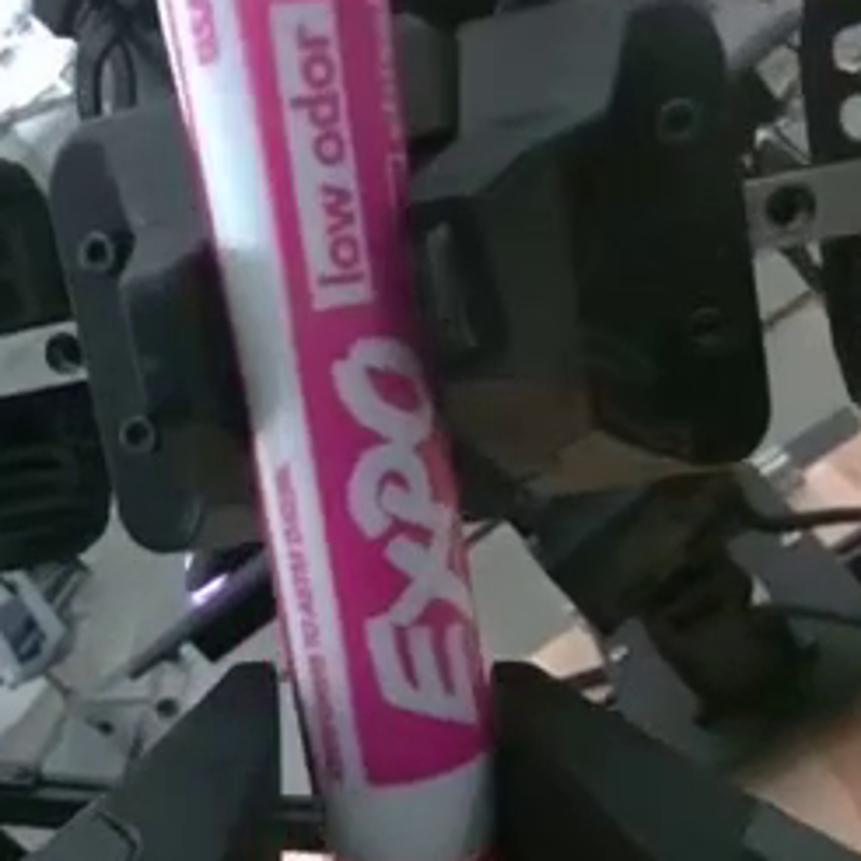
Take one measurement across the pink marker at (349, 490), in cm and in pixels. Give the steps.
Real span ~ 1.5 cm
Edges: (265, 506), (451, 471)
Apparent span = sqrt((451 - 265)**2 + (506 - 471)**2) = 189 px
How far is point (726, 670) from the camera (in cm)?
49.8
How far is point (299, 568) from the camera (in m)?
0.09
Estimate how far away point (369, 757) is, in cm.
9.3
